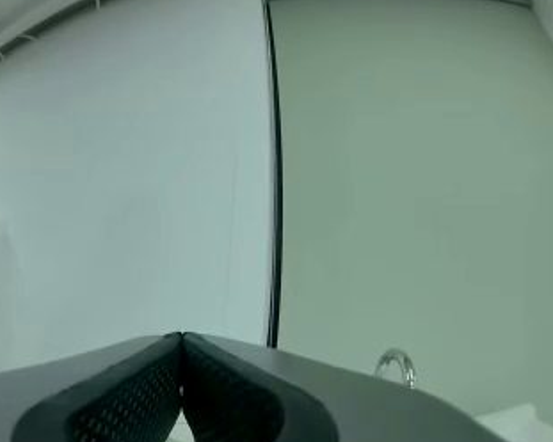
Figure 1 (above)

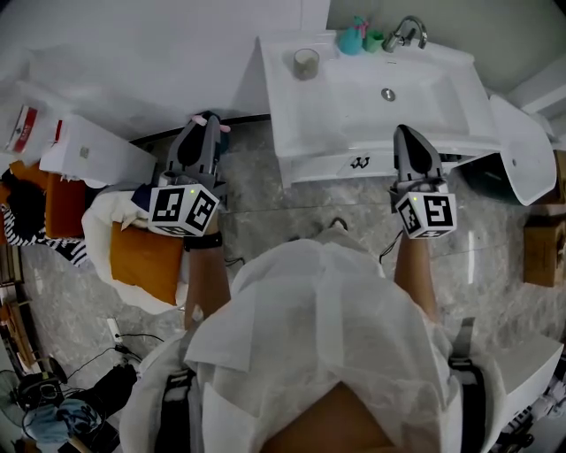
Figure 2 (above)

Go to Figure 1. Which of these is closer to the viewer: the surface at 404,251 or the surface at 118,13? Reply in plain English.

Of the surface at 404,251 and the surface at 118,13, the camera is closer to the surface at 404,251.

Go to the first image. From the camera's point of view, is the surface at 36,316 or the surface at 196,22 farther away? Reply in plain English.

Of the surface at 196,22 and the surface at 36,316, the more remote from the camera is the surface at 196,22.

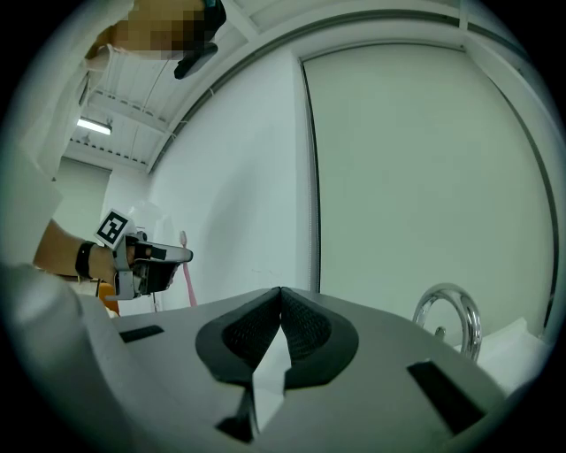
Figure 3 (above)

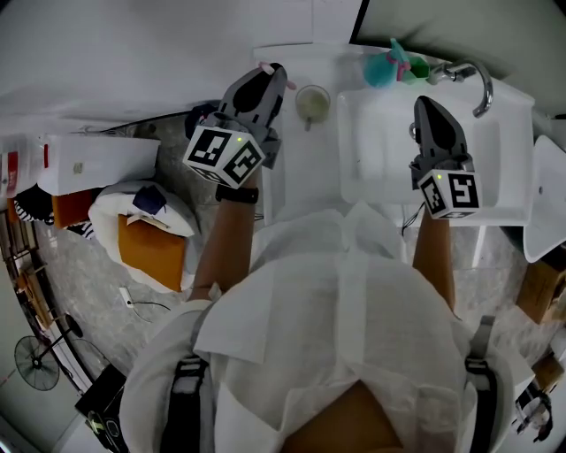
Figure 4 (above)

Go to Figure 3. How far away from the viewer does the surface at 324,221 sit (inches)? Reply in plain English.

The distance between the lens and the surface at 324,221 is 14.1in.

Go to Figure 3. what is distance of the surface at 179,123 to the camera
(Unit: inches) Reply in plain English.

The surface at 179,123 has a depth from the camera of 52.8in.

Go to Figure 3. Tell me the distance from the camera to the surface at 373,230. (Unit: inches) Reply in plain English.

The surface at 373,230 sits 11.7in from the camera.

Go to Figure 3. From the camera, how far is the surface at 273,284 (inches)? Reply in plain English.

The camera sees the surface at 273,284 at a depth of 13.6in.

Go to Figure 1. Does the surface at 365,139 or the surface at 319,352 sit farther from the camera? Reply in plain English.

Of the surface at 365,139 and the surface at 319,352, the more remote from the camera is the surface at 365,139.

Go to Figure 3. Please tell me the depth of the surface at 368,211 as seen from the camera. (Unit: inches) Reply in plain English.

By my estimate, the surface at 368,211 is 12.2in from the camera.

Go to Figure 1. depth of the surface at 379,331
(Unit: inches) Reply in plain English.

The z-distance from the camera to the surface at 379,331 is 29.7in.

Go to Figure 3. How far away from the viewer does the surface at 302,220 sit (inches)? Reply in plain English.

The depth of the surface at 302,220 is 13.7in.

